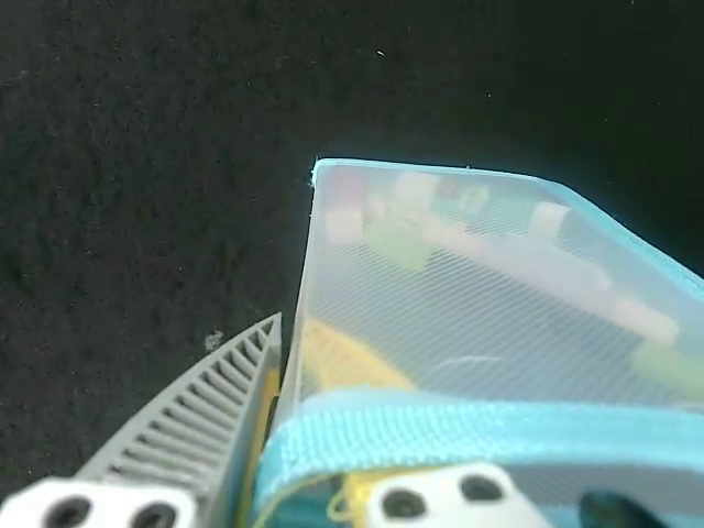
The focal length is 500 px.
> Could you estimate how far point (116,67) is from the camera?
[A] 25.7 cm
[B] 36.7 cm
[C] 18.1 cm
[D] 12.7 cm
B
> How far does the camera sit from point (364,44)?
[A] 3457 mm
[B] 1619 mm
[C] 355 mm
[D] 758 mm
C
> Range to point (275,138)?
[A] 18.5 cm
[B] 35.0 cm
B
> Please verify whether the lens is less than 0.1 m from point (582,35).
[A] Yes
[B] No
B
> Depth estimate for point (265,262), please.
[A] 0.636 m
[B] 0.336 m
B
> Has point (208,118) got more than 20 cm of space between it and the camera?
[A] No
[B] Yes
B
